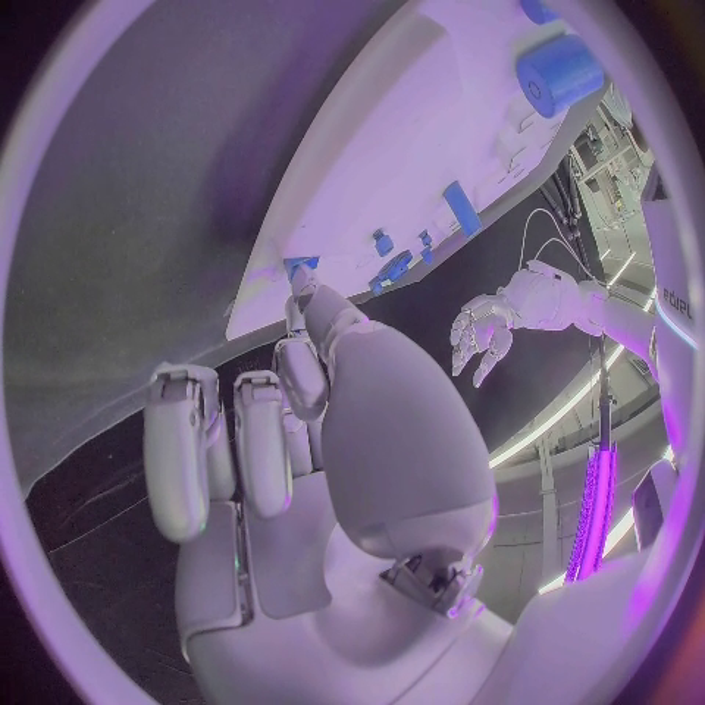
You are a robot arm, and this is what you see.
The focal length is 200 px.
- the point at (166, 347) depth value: 111 mm.
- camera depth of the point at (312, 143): 60 mm.
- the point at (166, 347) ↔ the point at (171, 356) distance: 15 mm.
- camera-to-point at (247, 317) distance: 161 mm.
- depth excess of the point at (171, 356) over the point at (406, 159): 49 mm.
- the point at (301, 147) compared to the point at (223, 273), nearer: The point at (301, 147).
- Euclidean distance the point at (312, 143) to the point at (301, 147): 6 mm.
